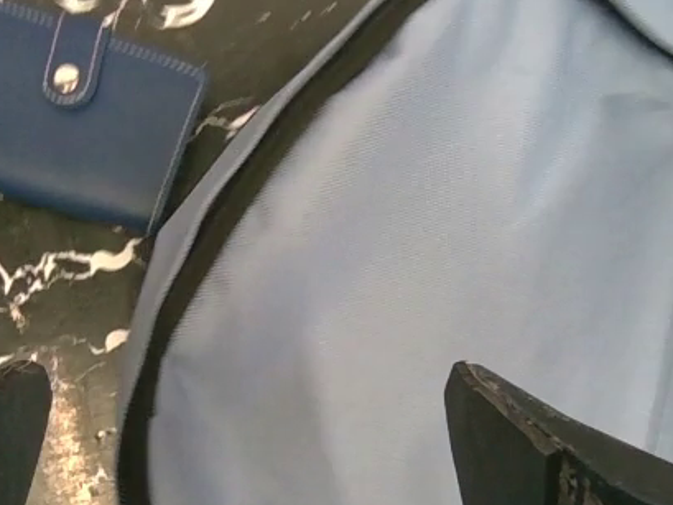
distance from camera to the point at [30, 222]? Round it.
roughly 29 cm
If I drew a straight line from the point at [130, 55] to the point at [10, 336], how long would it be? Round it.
roughly 13 cm
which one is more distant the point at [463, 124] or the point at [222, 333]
the point at [463, 124]
